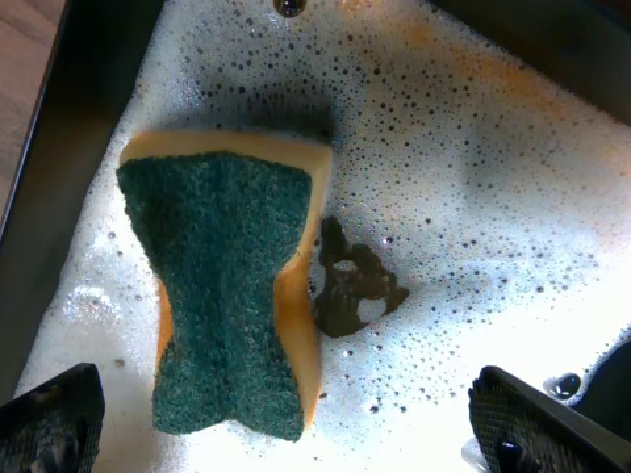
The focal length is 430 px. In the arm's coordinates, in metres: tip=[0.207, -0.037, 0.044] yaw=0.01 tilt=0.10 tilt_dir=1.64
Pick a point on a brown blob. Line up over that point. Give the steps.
Brown blob: at (352, 292)
Going straight down, the gripper lands at: (283, 329)
Error right in the image ≈ 0.023 m
Error up in the image ≈ -0.003 m
Image right, in the arm's axes = (cos(yaw), sin(yaw)) = (cos(0.01), sin(0.01)) = (1.000, 0.010)
Image up, in the arm's axes = (-sin(yaw), cos(yaw)) = (-0.010, 1.000)
Move = error right × image right + error up × image up = 0.023 × (1.000, 0.010) + (-0.003) × (-0.010, 1.000) = (0.023, -0.003) m
Target = tip + move = (0.207, -0.037) + (0.023, -0.003) = (0.230, -0.040) m
Length of the move = √(0.023² + (-0.003)²) = 0.023 m
Lined up before the move (within 0.02 m)? 0.023 ≥ 0.02, so no
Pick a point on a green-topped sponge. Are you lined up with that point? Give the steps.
Green-topped sponge: at (225, 296)
Going straight down, the gripper lands at: (283, 329)
Error right in the image ≈ -0.016 m
Error up in the image ≈ 0.010 m
Image right, in the arm's axes = (cos(yaw), sin(yaw)) = (cos(0.01), sin(0.01)) = (1.000, 0.010)
Image up, in the arm's axes = (-sin(yaw), cos(yaw)) = (-0.010, 1.000)
Move = error right × image right + error up × image up = -0.016 × (1.000, 0.010) + 0.010 × (-0.010, 1.000) = (-0.016, 0.010) m
Target = tip + move = (0.207, -0.037) + (-0.016, 0.010) = (0.191, -0.027) m
Length of the move = √((-0.016)² + 0.010²) = 0.019 m
Lined up (within 0.02 m)? 0.019 < 0.02, so yes
